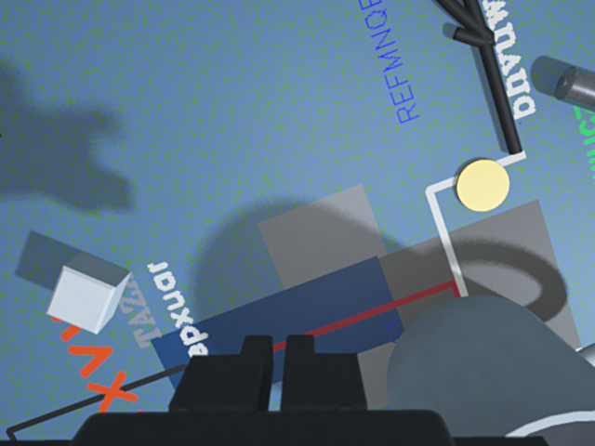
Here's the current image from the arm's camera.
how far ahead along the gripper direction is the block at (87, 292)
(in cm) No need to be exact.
5 cm
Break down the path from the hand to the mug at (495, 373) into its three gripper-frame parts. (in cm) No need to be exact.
right 7 cm, then down 1 cm, then forward 1 cm
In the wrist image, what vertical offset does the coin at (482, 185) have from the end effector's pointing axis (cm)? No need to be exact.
up 4 cm
